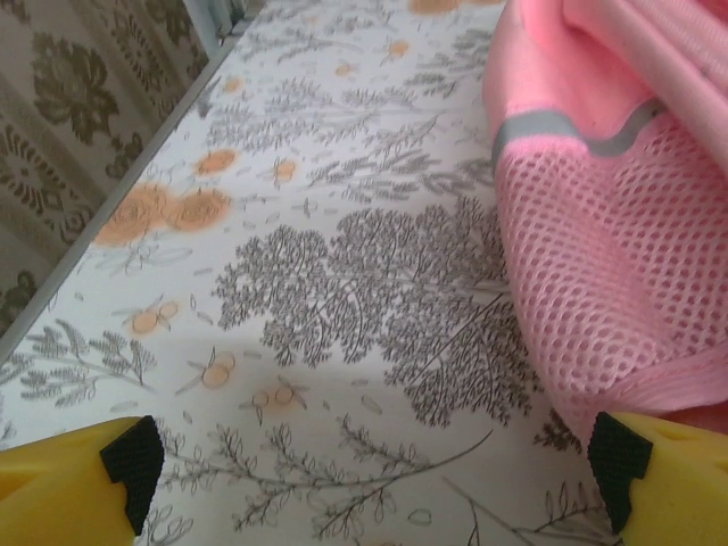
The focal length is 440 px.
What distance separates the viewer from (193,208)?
0.23 m

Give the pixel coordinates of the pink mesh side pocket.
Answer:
(592, 262)

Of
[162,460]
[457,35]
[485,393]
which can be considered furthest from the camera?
[457,35]

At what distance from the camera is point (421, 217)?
207 millimetres

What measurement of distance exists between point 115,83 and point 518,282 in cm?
34.6

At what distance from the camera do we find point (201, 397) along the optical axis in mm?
169

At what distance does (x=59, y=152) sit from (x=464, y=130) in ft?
0.87

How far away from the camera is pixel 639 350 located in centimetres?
10.7

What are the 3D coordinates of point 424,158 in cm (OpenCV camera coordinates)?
(3.0, -6.0, 23.0)

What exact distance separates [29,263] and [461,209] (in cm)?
27.0

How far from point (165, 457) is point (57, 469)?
0.10m

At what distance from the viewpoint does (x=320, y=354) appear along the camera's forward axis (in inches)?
6.78

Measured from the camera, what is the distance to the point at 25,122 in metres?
0.27

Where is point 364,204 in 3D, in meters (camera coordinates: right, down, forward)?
(-0.002, -0.034, 0.217)

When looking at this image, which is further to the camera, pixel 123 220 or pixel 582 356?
pixel 123 220

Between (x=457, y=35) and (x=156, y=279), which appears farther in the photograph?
(x=457, y=35)

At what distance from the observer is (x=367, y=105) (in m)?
0.27

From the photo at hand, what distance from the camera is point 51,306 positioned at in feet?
0.69
